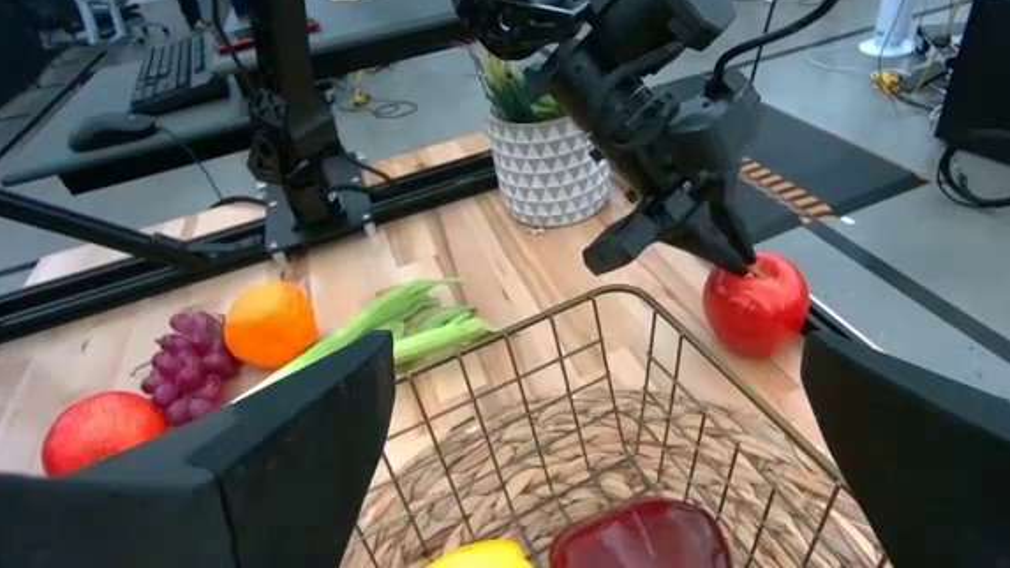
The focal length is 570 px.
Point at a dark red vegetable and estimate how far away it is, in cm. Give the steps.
Pixel: (654, 533)
Edge pixels: (561, 532), (721, 532)
Span in the image = 721 - 561 = 160 px
Actual span ≈ 8.1 cm
Distance = focal length · actual span / span in the image = 570 · 8.1 / 160 = 28.9 cm
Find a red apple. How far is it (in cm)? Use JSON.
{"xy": [113, 418], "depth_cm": 39.9}
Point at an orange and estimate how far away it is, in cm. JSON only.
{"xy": [270, 330], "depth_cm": 48.8}
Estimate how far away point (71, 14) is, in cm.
388.2
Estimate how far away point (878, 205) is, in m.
1.983
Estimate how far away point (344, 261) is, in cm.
64.0
